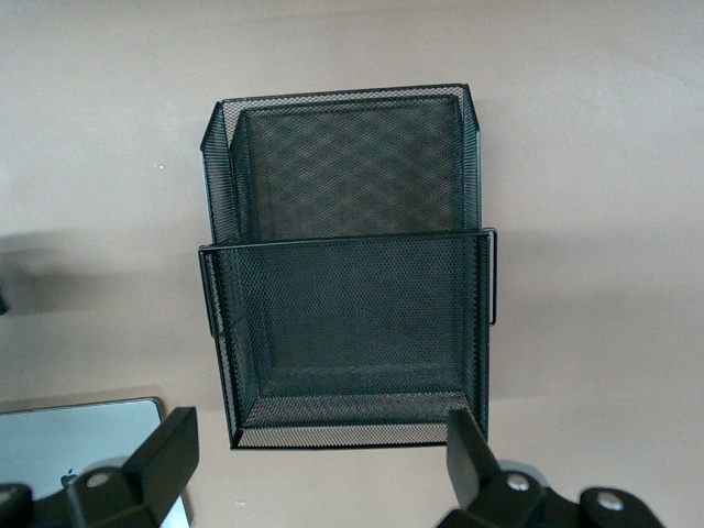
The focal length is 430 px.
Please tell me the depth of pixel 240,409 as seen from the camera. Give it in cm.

It's about 42.8 centimeters away.

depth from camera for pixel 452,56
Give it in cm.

46.5 centimeters or so.

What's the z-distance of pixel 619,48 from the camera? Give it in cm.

45.5 centimeters from the camera.

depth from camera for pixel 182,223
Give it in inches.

Depth: 20.5 inches.

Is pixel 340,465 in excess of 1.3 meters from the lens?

No.

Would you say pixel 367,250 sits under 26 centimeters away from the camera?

No.

